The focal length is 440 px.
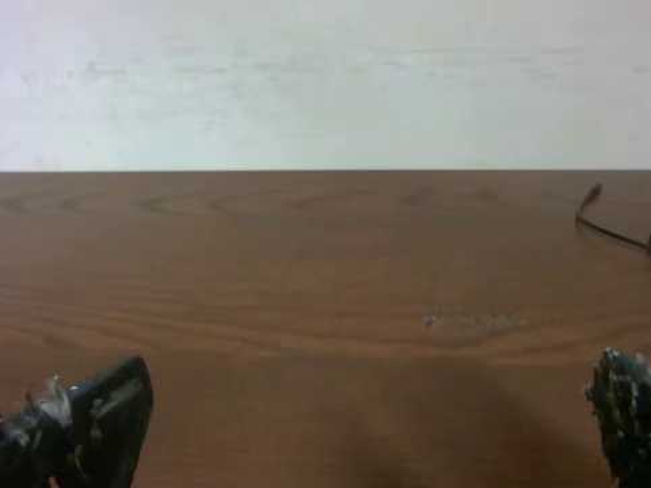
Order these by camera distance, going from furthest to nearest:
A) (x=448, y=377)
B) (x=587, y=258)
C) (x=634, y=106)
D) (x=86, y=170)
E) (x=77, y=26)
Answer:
1. (x=86, y=170)
2. (x=77, y=26)
3. (x=634, y=106)
4. (x=587, y=258)
5. (x=448, y=377)

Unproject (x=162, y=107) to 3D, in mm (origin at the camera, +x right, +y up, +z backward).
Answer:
(-220, 185, -615)

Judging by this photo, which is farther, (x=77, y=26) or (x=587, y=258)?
(x=77, y=26)

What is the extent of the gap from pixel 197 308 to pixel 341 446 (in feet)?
0.606

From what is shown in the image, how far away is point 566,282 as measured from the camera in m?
0.368

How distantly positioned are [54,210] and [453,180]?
50.9cm

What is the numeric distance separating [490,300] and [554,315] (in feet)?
0.165

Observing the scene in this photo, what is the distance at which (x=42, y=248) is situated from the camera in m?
0.502

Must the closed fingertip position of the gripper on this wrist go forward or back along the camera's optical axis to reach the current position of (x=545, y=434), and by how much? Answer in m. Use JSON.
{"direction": "forward", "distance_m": 0.158}

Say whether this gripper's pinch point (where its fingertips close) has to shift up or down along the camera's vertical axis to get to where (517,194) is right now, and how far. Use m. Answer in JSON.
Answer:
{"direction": "up", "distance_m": 0.094}

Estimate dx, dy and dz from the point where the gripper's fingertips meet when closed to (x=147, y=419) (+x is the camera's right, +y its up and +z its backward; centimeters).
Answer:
(-4.6, -0.3, -0.3)

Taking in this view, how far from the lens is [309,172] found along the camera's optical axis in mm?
617

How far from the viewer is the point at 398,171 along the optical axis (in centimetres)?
59.8

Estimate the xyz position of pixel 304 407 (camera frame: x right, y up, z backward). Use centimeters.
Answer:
(-1.3, -10.7, -29.1)

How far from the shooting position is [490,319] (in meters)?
0.339

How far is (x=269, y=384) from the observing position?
310 millimetres

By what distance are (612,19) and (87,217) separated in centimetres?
65.9

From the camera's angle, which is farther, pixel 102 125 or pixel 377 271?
pixel 102 125

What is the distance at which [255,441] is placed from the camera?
27.4 cm

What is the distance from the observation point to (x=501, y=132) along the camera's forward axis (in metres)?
0.556

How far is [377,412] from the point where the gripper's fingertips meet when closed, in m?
0.202

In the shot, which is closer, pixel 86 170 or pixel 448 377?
pixel 448 377

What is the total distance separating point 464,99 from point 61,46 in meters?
0.522

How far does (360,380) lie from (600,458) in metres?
0.151

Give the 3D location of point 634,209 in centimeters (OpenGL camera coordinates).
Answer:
(34.3, 3.9, -45.8)

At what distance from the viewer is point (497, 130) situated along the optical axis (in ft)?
1.823

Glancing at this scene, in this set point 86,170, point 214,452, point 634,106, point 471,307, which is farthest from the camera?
point 86,170
